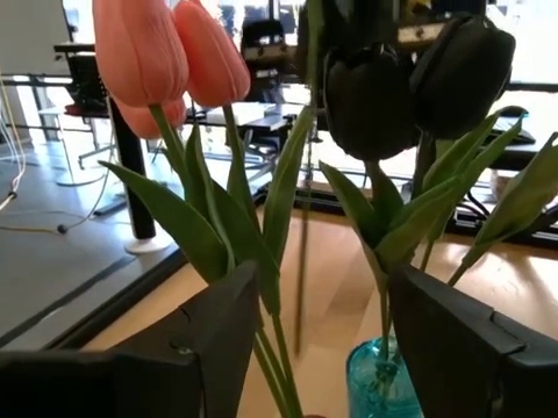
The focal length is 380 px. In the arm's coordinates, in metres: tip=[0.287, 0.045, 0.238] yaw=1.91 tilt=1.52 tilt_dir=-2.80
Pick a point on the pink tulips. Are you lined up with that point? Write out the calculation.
Pink tulips: pixel (165, 52)
Going straight down, the gripper lands: below the image
Gap right in the image: about -0.060 m
Gap up in the image: about 0.062 m
Image right, in the arm's axes = (cos(yaw), sin(yaw)) = (cos(1.91), sin(1.91)) = (-0.333, 0.943)
Image up, in the arm's axes = (-sin(yaw), cos(yaw)) = (-0.943, -0.333)
Move = gap right * image right + gap up * image up = -0.060 * (-0.333, 0.943) + 0.062 * (-0.943, -0.333) = (-0.038, -0.077) m
Target = tip + move = (0.287, 0.045) + (-0.038, -0.077) = (0.249, -0.032) m
Length of the move = sqrt((-0.038)^2 + (-0.077)^2) = 0.086 m
Lined up (within 0.02 m)? 0.086 >= 0.02, so no
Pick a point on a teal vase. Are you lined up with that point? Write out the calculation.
Teal vase: pixel (379, 380)
Going straight down, the gripper lands: below the image
Gap right in the image: about 0.060 m
Gap up in the image: about 0.134 m
Image right, in the arm's axes = (cos(yaw), sin(yaw)) = (cos(1.91), sin(1.91)) = (-0.333, 0.943)
Image up, in the arm's axes = (-sin(yaw), cos(yaw)) = (-0.943, -0.333)
Move = gap right * image right + gap up * image up = 0.060 * (-0.333, 0.943) + 0.134 * (-0.943, -0.333) = (-0.146, 0.012) m
Target = tip + move = (0.287, 0.045) + (-0.146, 0.012) = (0.141, 0.057) m
Length of the move = sqrt((-0.146)^2 + 0.012^2) = 0.146 m
Lined up (within 0.02 m)? 0.146 >= 0.02, so no
